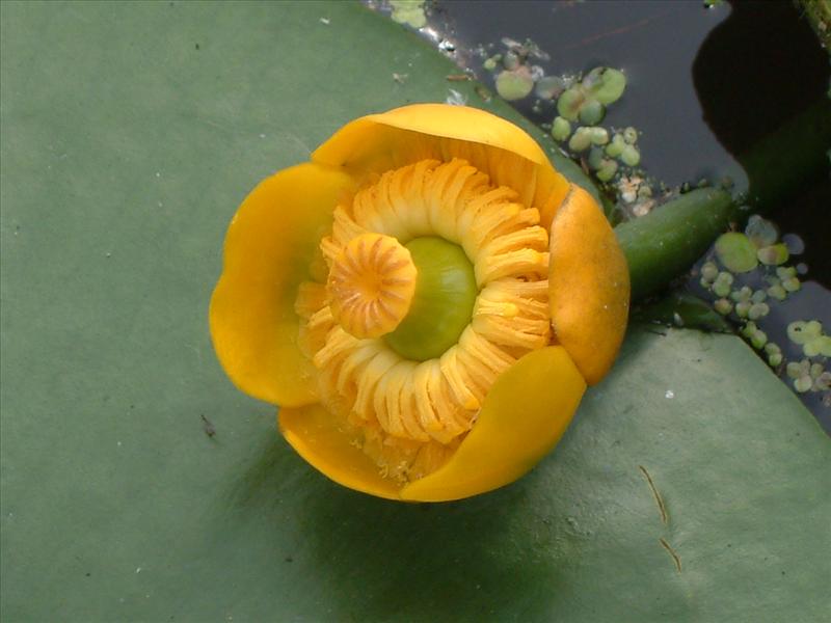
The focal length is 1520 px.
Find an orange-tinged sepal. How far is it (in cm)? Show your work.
Location: (588, 285)
Edge pixels: (578, 187), (596, 382)
Span in the image = √((596 − 578)² + (382 − 187)²) = 196 px
Actual span ≈ 1.8 cm
Distance = focal length × actual span ÷ span in the image = 1520 × 1.8 ÷ 196 = 14.0 cm
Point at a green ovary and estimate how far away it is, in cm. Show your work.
Location: (435, 300)
Edge pixels: (420, 360), (451, 242)
Span in the image = √((451 − 420)² + (360 − 242)²) = 122 px
Actual span ≈ 1.2 cm
Distance = focal length × actual span ÷ span in the image = 1520 × 1.2 ÷ 122 = 15.0 cm
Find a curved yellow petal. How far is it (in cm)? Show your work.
Location: (447, 145)
Edge pixels: (339, 131), (567, 183)
Span in the image = √((567 − 339)² + (183 − 131)²) = 234 px
Actual span ≈ 2.3 cm
Distance = focal length × actual span ÷ span in the image = 1520 × 2.3 ÷ 234 = 14.9 cm
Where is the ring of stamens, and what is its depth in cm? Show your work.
Location: (485, 346)
Edge pixels: (373, 458), (473, 168)
Span in the image = √((473 − 373)² + (458 − 168)²) = 307 px
Actual span ≈ 3.0 cm
Distance = focal length × actual span ÷ span in the image = 1520 × 3.0 ÷ 307 = 14.9 cm
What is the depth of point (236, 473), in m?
0.158
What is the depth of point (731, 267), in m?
0.178
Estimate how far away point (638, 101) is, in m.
0.185
